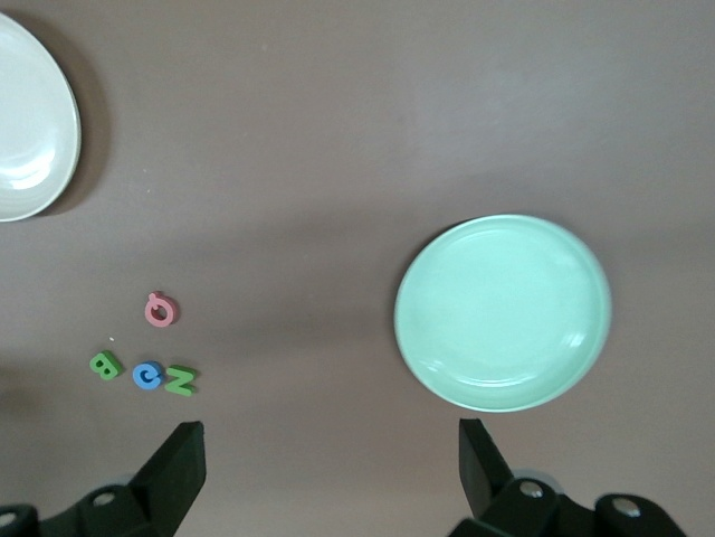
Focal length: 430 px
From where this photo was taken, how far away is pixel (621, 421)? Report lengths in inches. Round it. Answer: 18 inches.
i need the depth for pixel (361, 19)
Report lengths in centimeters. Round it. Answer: 39 centimeters.
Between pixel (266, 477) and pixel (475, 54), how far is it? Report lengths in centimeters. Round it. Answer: 50 centimeters.
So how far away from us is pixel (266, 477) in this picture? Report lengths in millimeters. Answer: 509 millimeters.
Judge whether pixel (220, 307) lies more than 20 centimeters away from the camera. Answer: Yes.
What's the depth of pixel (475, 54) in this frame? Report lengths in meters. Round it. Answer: 0.38 meters.
